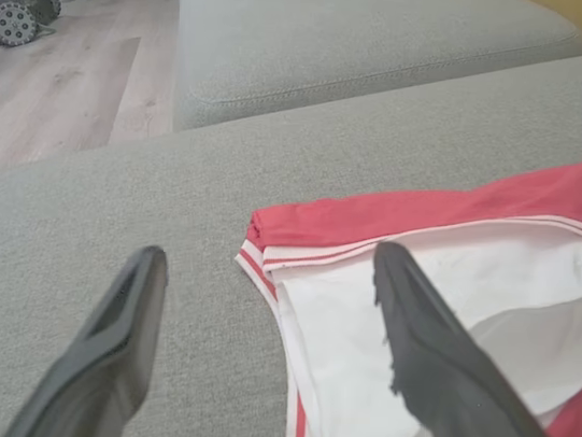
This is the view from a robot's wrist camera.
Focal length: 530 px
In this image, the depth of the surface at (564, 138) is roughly three hundred fifty-seven millimetres.
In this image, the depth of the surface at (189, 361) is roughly two hundred forty-seven millimetres.
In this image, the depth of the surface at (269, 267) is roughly two hundred sixty-four millimetres.
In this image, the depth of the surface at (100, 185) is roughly four hundred ten millimetres.
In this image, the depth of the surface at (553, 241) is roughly two hundred thirty-three millimetres.
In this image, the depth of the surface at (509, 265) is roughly two hundred twenty-nine millimetres.
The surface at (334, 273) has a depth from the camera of two hundred fifty-six millimetres.
